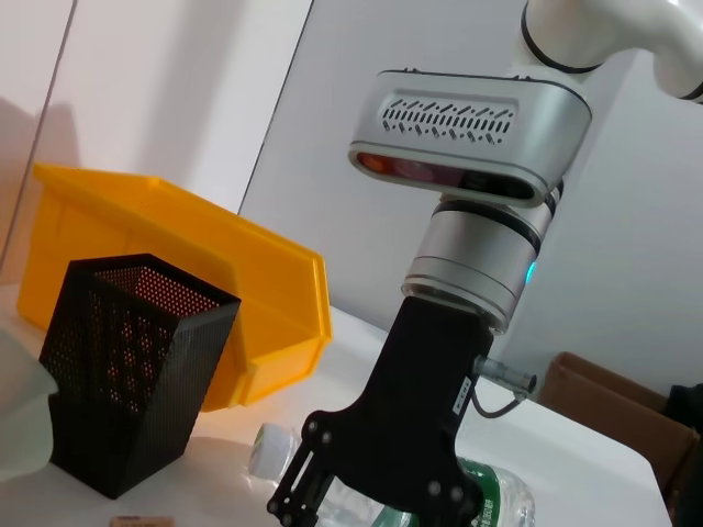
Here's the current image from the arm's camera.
**Question:** Judging by depth only, is the pen holder at (126, 368) nearer to the viewer than pixel (243, 116)?
**Answer:** yes

**Question:** Judging by depth only, is pixel (137, 284) nearer to the viewer than pixel (688, 138)?
**Answer:** yes

**Question:** Judging by depth only, is pixel (256, 214) nearer to the viewer than pixel (571, 393)?
**Answer:** yes

**Question:** Judging by depth only, is pixel (91, 251) nearer to the viewer than pixel (681, 441)?
**Answer:** yes

**Question:** Tell me the distance between the pen holder at (126, 368) and pixel (571, 393). Report lengths in m. Tell me briefly.
**Answer:** The 3D distance between the pen holder at (126, 368) and pixel (571, 393) comes to 2.378 m.

**Question:** Give the 3D distance separating pixel (91, 251) and pixel (256, 214). Report lengths in m. Tell me briefly.
**Answer:** Pixel (91, 251) and pixel (256, 214) sit about 0.464 m from each other.

